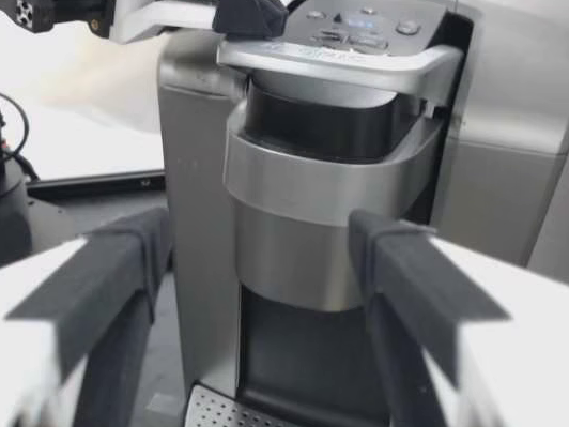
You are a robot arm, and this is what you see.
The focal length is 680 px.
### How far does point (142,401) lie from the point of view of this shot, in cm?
54.2 cm

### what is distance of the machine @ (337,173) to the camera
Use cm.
30.9 cm

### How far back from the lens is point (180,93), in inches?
15.8 in

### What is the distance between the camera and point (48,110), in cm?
99.8 cm

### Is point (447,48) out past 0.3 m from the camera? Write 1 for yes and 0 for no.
1

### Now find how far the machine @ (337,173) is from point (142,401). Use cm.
31.9 cm

